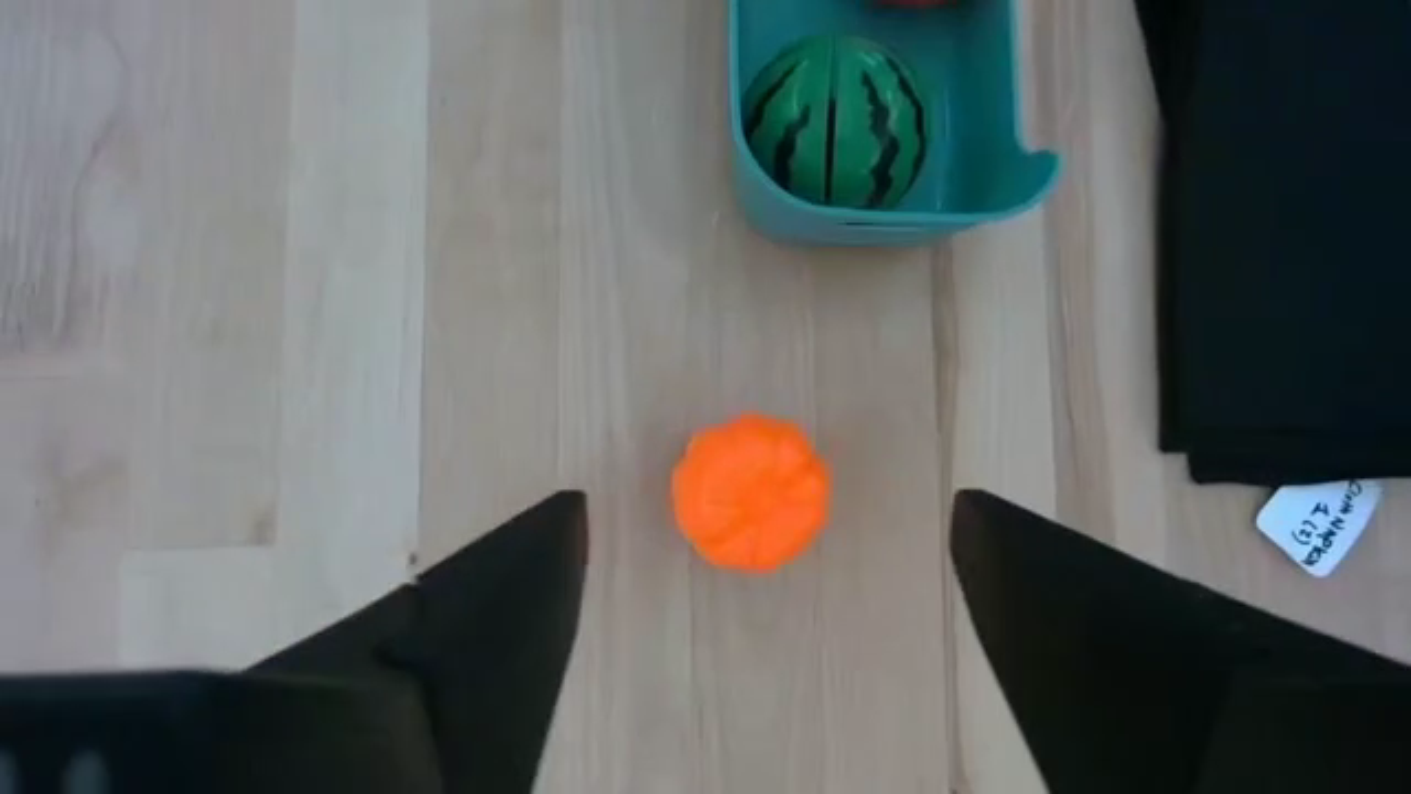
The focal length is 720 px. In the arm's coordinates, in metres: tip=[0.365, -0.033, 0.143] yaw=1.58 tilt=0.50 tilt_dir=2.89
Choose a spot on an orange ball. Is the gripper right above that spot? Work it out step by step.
Orange ball: at (750, 490)
Going straight down, the gripper lands at: (693, 514)
Gap right in the image ≈ 0.017 m
Gap up in the image ≈ 0.008 m
Image right, in the arm's axes = (cos(yaw), sin(yaw)) = (cos(1.58), sin(1.58)) = (-0.009, 1.000)
Image up, in the arm's axes = (-sin(yaw), cos(yaw)) = (-1.000, -0.009)
Move = gap right × image right + gap up × image up = 0.017 × (-0.009, 1.000) + 0.008 × (-1.000, -0.009) = (-0.008, 0.017) m
New position = tip + move = (0.365, -0.033) + (-0.008, 0.017) = (0.357, -0.016) m
Length of the move = √((-0.008)² + 0.017²) = 0.019 m
Lined up (within 0.02 m)? 0.019 < 0.02, so yes
